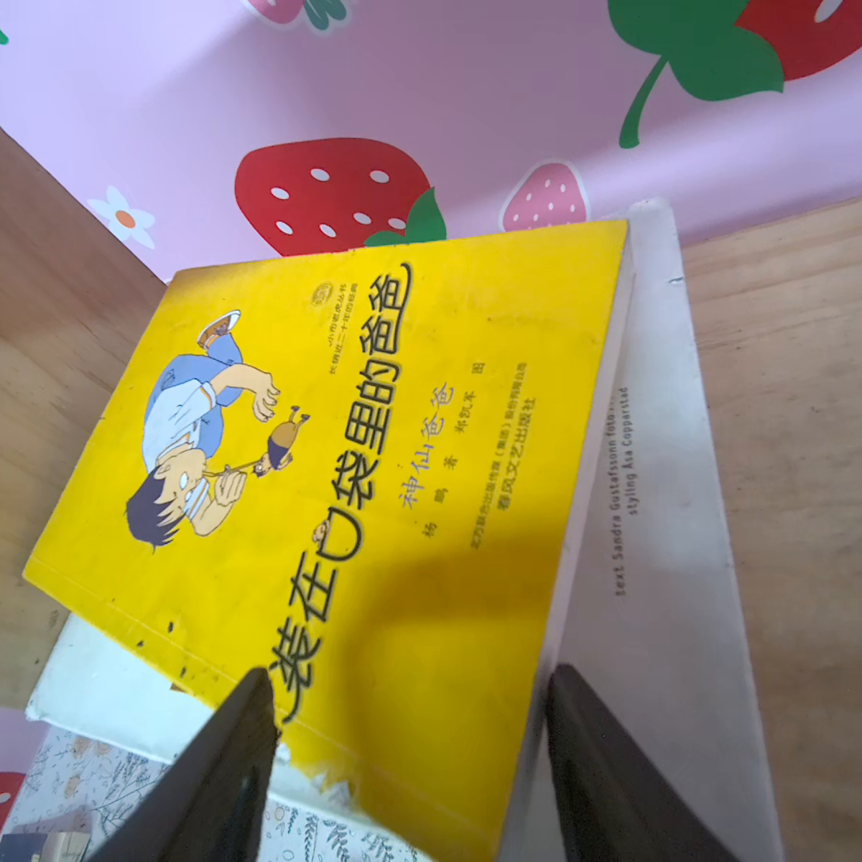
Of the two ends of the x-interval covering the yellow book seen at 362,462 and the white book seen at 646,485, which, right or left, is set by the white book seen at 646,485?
Right

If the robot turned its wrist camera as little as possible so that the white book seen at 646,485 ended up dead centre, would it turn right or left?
Right

